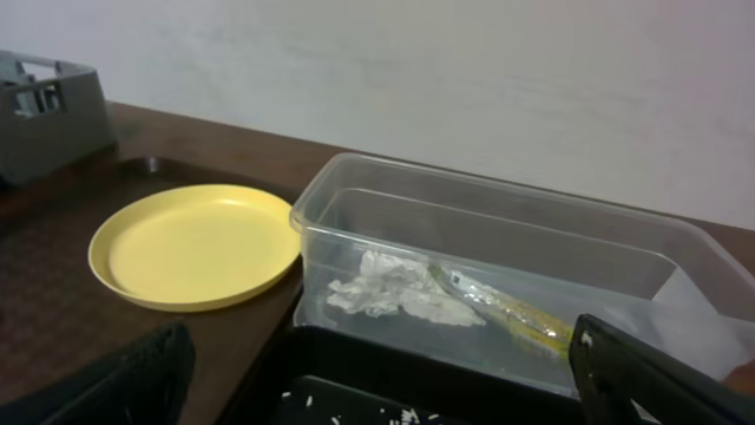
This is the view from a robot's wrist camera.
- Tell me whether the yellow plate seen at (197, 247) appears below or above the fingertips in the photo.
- Above
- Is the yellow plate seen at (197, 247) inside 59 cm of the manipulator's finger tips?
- Yep
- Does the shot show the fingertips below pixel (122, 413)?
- Nope
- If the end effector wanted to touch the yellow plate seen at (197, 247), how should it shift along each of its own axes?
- Left 17.1 cm, down 11.3 cm, forward 24.5 cm
